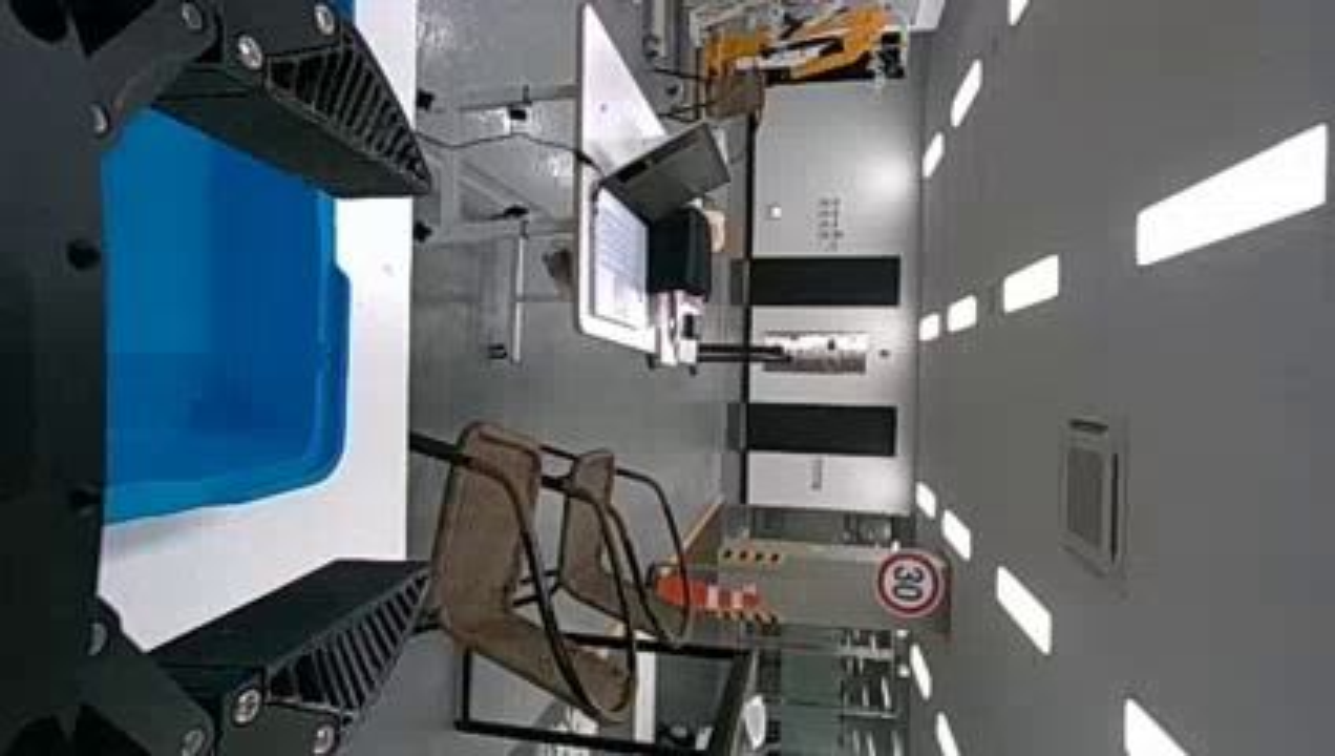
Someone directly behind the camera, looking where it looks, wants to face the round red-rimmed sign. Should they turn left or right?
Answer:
Right.
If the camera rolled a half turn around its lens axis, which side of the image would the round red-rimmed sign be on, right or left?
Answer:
Left.
